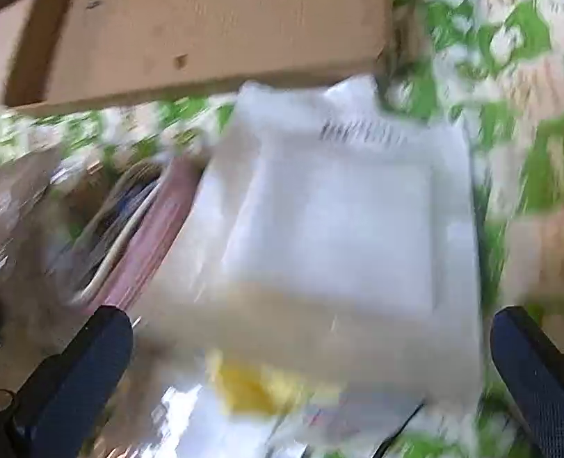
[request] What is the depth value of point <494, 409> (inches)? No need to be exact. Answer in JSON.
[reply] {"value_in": 6}
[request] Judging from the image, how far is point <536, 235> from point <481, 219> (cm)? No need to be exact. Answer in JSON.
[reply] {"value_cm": 3}
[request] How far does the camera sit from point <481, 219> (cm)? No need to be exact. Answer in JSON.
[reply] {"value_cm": 17}
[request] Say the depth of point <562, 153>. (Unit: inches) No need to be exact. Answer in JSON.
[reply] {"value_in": 5}
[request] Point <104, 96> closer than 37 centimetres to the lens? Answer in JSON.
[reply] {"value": true}
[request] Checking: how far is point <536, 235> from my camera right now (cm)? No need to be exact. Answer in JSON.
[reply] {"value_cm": 14}
